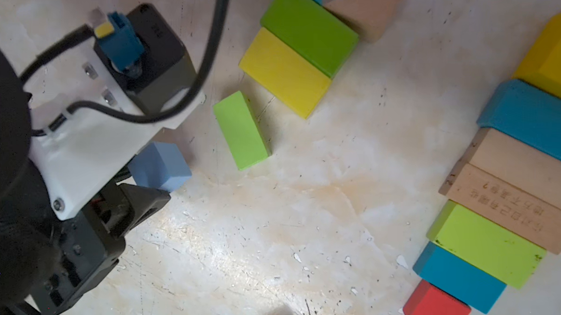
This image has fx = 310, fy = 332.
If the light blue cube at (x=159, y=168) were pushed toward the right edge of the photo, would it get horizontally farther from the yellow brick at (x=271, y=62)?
No
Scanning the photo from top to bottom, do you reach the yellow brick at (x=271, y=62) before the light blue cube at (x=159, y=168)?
Yes
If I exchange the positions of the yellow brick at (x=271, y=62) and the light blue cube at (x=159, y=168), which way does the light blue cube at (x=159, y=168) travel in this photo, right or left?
Right
